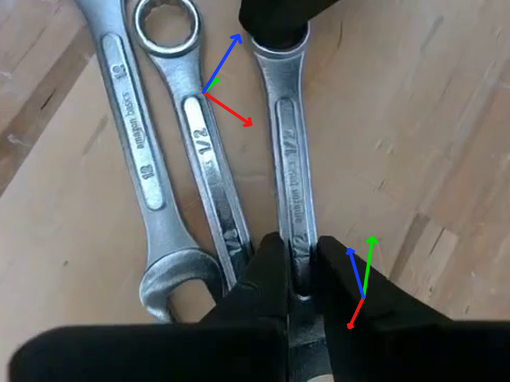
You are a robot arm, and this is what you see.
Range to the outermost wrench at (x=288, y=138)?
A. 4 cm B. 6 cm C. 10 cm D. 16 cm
C.

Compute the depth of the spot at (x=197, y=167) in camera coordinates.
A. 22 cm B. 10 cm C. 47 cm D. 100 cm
B.

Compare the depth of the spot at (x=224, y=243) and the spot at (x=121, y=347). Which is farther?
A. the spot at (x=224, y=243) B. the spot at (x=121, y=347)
A.

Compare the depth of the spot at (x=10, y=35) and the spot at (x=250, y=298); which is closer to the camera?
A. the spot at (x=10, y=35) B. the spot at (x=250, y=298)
B.

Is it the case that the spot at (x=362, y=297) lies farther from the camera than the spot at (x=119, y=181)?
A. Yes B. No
B.

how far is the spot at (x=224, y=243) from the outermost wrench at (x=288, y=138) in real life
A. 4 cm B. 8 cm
A.

